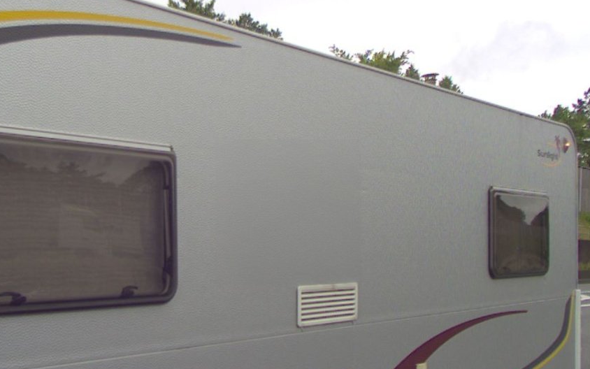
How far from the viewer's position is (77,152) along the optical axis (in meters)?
2.37

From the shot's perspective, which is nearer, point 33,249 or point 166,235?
point 33,249

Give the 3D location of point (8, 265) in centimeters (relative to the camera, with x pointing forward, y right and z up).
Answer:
(208, -91, -24)

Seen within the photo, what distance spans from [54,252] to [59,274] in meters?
0.08

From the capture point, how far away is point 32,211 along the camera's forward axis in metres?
2.20

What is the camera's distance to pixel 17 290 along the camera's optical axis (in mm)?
2114

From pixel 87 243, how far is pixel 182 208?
567mm

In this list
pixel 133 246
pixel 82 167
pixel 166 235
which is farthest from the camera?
pixel 166 235

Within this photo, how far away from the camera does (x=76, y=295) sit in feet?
7.57

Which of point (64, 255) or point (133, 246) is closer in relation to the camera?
point (64, 255)

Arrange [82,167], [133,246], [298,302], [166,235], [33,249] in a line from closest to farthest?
1. [33,249]
2. [82,167]
3. [133,246]
4. [166,235]
5. [298,302]

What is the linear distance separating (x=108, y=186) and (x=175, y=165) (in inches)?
16.5

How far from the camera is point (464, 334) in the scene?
4459 millimetres

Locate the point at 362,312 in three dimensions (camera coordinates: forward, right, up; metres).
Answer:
(3.63, 0.33, -0.63)

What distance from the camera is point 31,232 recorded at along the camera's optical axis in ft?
7.12

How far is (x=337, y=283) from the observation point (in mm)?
3468

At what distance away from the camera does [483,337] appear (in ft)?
15.4

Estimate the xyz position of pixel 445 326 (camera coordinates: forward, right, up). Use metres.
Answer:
(4.27, 0.86, -0.81)

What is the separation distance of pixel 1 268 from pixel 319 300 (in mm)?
1666

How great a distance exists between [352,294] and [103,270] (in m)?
1.53

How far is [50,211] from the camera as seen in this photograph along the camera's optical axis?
224 centimetres

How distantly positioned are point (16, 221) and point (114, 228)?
16.4 inches

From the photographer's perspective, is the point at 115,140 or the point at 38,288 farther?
the point at 115,140
